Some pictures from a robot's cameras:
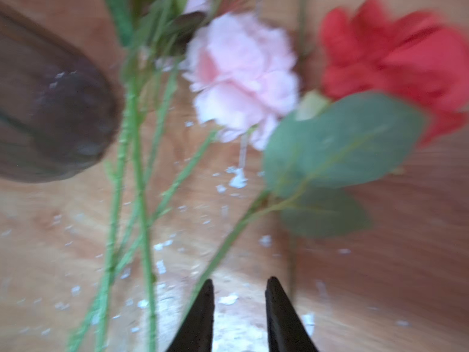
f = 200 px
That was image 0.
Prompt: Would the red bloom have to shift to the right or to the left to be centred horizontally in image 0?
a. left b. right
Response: a. left

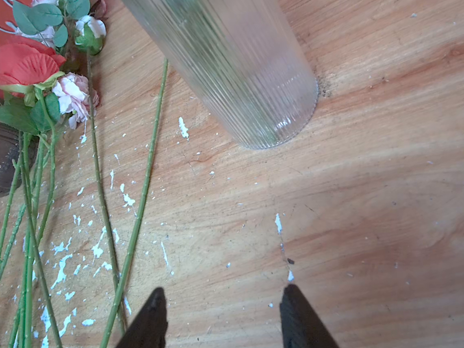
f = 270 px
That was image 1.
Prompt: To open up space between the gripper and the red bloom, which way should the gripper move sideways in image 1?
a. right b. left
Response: a. right

